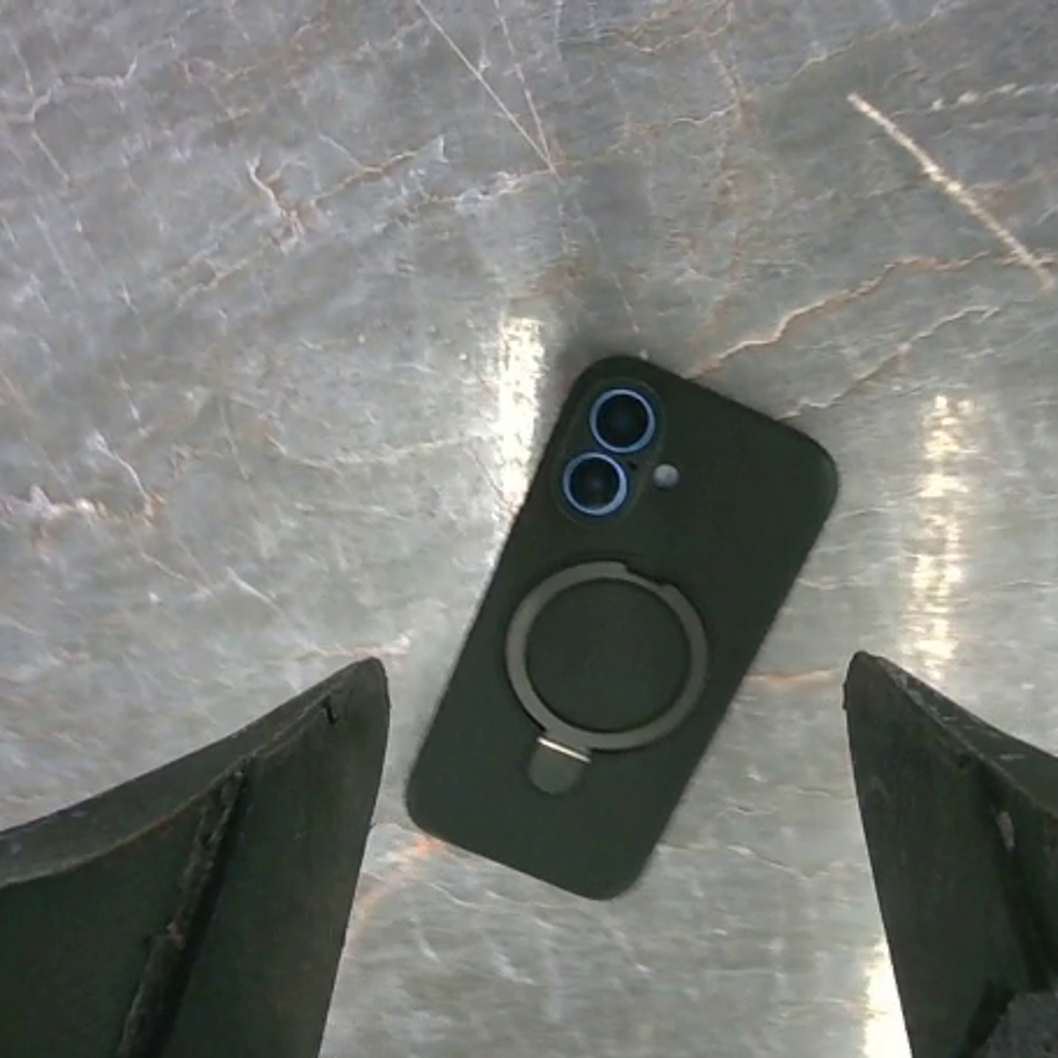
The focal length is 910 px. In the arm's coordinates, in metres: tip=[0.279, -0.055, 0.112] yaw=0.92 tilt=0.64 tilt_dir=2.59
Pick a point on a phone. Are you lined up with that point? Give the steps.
Phone: pixel (674, 511)
Where the gripper would land if lowered vertically: (648, 545)
Offset right in the picture ≈ 0.006 m
Offset up in the picture ≈ 0.008 m
Picture right, in the arm's axes = (cos(yaw), sin(yaw)) = (cos(0.92), sin(0.92)) = (0.606, 0.796)
Picture up, in the arm's axes = (-sin(yaw), cos(yaw)) = (-0.796, 0.606)
Move = offset right * picture right + offset up * picture up = 0.006 * (0.606, 0.796) + 0.008 * (-0.796, 0.606) = (-0.003, 0.010) m
Goal = tip + move = (0.279, -0.055) + (-0.003, 0.010) = (0.276, -0.045) m
Length of the move = sqrt((-0.003)^2 + 0.010^2) = 0.010 m
Lined up (within 0.02 m)? 0.010 < 0.02, so yes
